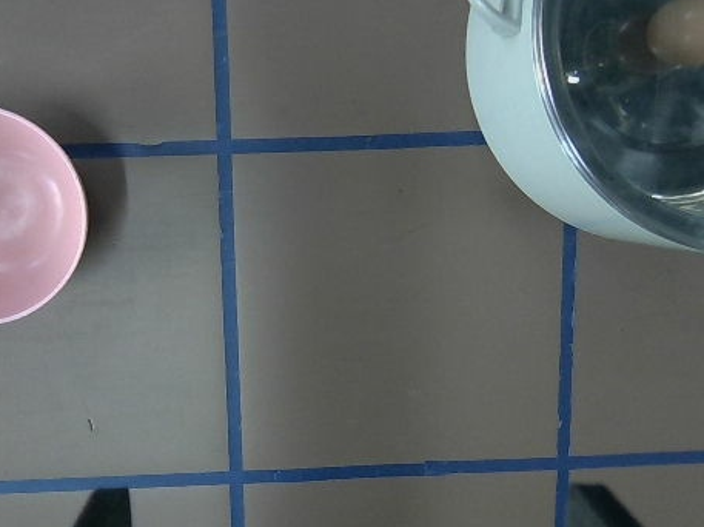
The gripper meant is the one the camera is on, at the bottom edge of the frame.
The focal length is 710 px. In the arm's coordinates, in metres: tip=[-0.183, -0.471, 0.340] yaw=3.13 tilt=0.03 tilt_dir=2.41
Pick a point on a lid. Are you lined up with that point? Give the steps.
Lid: at (673, 140)
Going straight down, the gripper lands at: (297, 270)
Offset right in the image ≈ 0.238 m
Offset up in the image ≈ 0.086 m
Image right, in the arm's axes = (cos(yaw), sin(yaw)) = (cos(3.13), sin(3.13)) = (-1.000, 0.012)
Image up, in the arm's axes = (-sin(yaw), cos(yaw)) = (-0.012, -1.000)
Move = offset right × image right + offset up × image up = 0.238 × (-1.000, 0.012) + 0.086 × (-0.012, -1.000) = (-0.239, -0.083) m
New position = tip + move = (-0.183, -0.471) + (-0.239, -0.083) = (-0.422, -0.554) m
Length of the move = √((-0.239)² + (-0.083)²) = 0.253 m
Lined up (within 0.02 m)? 0.253 ≥ 0.02, so no
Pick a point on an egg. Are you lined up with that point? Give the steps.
Egg: at (697, 30)
Going straight down, the gripper lands at: (297, 270)
Offset right in the image ≈ 0.229 m
Offset up in the image ≈ 0.149 m
Image right, in the arm's axes = (cos(yaw), sin(yaw)) = (cos(3.13), sin(3.13)) = (-1.000, 0.012)
Image up, in the arm's axes = (-sin(yaw), cos(yaw)) = (-0.012, -1.000)
Move = offset right × image right + offset up × image up = 0.229 × (-1.000, 0.012) + 0.149 × (-0.012, -1.000) = (-0.231, -0.146) m
New position = tip + move = (-0.183, -0.471) + (-0.231, -0.146) = (-0.414, -0.617) m
Length of the move = √((-0.231)² + (-0.146)²) = 0.273 m
Lined up (within 0.02 m)? 0.273 ≥ 0.02, so no
